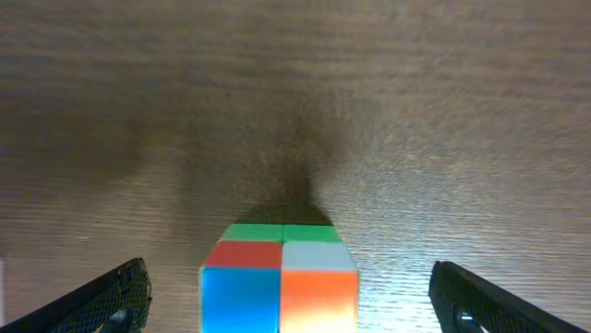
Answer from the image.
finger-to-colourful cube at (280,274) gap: 5 mm
